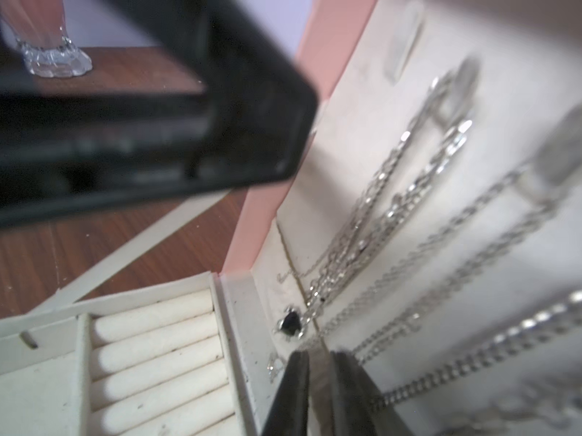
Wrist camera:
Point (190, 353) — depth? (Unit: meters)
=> 0.137m
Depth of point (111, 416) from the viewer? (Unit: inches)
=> 4.6in
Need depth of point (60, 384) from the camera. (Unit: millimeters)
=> 130mm
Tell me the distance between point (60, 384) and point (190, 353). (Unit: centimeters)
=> 6.2cm
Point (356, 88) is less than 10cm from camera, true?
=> Yes
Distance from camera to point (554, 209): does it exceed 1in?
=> Yes
